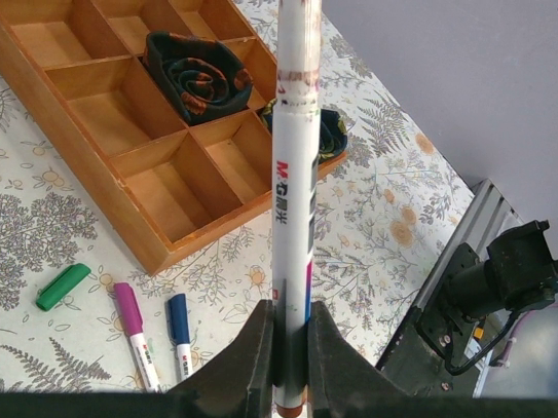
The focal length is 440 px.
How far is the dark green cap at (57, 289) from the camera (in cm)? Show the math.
Physical size: about 4.2 cm
Opposite edges: (38, 307), (84, 264)
Size in the image = sqrt((84 - 38)^2 + (307 - 264)^2) = 63 px
Depth = focal length * physical size / size in the image = 440 * 4.2 / 63 = 29.3 cm
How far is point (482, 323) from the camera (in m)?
0.594
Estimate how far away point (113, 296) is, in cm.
34.0
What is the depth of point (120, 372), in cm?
32.0
